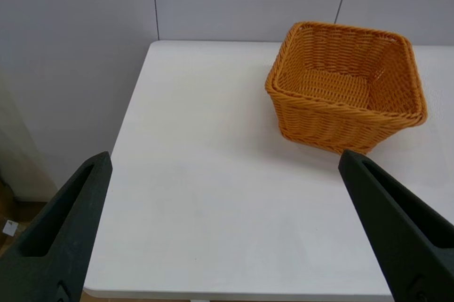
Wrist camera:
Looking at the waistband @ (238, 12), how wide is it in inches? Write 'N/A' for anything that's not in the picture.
N/A
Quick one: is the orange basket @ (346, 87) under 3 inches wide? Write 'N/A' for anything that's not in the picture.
No
